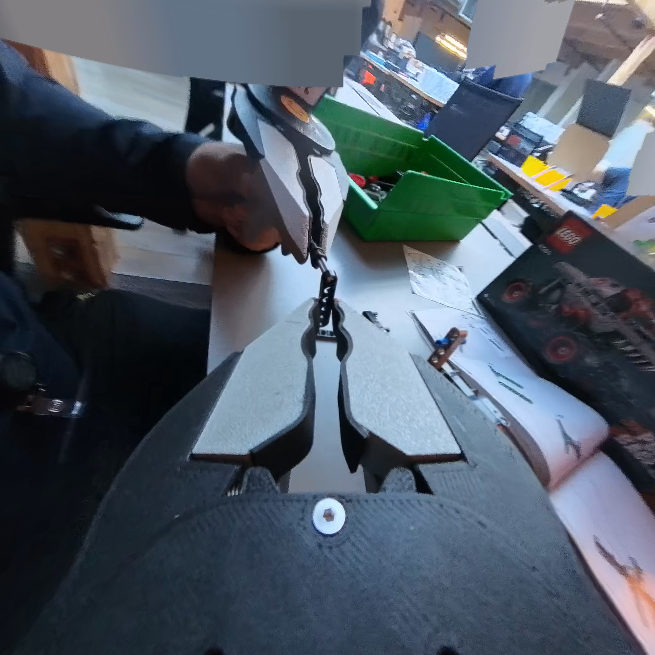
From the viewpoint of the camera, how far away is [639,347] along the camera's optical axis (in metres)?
0.26

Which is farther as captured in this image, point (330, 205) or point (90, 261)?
point (90, 261)

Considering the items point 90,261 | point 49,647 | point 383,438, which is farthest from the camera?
point 90,261

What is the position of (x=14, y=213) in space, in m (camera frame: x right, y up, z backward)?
(-0.361, 0.131, -0.316)

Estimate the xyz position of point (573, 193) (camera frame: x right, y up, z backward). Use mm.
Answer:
(1977, 1076, -2204)

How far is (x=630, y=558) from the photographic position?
21.2cm

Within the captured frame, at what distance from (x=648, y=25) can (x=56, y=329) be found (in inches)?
340.08

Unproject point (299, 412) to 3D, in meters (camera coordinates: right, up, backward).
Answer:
(-0.008, -0.023, -0.074)

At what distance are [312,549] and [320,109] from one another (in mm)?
501

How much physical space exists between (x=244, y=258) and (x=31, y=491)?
0.24m

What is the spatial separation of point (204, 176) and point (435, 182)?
0.868 ft

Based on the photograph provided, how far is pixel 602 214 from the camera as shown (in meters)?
1.51

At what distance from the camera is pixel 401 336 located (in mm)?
283

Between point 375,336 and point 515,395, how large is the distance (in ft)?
0.73

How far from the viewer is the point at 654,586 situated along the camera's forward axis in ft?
0.67

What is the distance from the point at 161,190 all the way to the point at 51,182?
0.12 meters

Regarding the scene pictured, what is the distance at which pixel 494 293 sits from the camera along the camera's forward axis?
0.38m

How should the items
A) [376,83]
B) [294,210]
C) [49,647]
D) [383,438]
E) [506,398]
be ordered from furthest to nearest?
[376,83], [506,398], [294,210], [383,438], [49,647]

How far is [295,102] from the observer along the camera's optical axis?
21.8cm

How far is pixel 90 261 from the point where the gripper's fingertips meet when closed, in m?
1.14

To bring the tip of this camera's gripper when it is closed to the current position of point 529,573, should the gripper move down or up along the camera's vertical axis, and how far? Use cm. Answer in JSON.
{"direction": "down", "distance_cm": 5.3}

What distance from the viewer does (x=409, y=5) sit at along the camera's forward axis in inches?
178.37

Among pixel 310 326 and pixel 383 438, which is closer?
pixel 383 438

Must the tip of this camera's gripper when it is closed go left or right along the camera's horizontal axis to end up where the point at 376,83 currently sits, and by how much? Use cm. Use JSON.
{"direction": "right", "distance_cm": 73.4}

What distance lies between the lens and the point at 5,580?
0.18 m

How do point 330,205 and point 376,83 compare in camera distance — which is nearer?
point 330,205

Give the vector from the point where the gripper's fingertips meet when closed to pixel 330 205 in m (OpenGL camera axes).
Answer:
(0.002, 0.063, -0.021)
